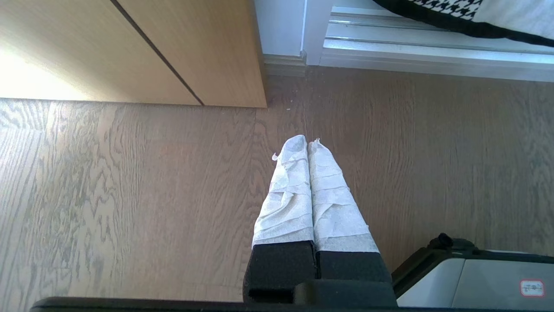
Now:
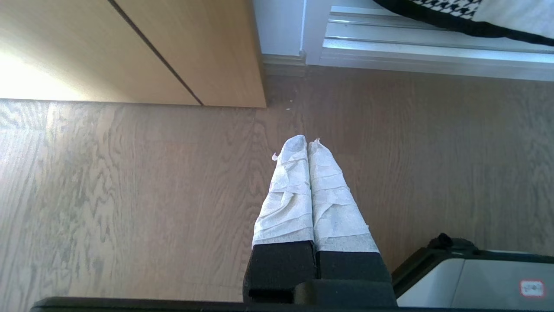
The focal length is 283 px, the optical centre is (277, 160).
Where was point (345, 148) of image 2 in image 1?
[345, 149]
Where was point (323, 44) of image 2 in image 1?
[324, 44]
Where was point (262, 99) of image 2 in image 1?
[263, 99]
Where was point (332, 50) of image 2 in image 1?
[333, 50]
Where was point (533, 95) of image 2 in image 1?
[533, 96]
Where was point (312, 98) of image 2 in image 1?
[313, 98]
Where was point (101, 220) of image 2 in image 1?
[101, 219]
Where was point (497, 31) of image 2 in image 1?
[498, 32]
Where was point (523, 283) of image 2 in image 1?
[523, 283]
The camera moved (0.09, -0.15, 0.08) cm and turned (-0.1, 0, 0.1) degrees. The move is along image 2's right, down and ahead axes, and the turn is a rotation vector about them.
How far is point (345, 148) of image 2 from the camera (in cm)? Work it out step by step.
In image 1: (345, 149)
Lens distortion: small
With the camera's turn undone = (345, 149) rotated by (0.1, 0, -0.1) degrees = (345, 148)
Parallax in x = 345 - 345 = 0 px, too small to triangulate
Estimated depth ≈ 69.0 cm
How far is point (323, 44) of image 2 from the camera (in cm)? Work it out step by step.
In image 1: (324, 44)
Lens distortion: small
With the camera's turn undone = (324, 44) rotated by (0.1, 0, -0.1) degrees = (324, 43)
Parallax in x = 324 - 323 = 1 px, too small to triangulate
Estimated depth ≈ 65.3 cm
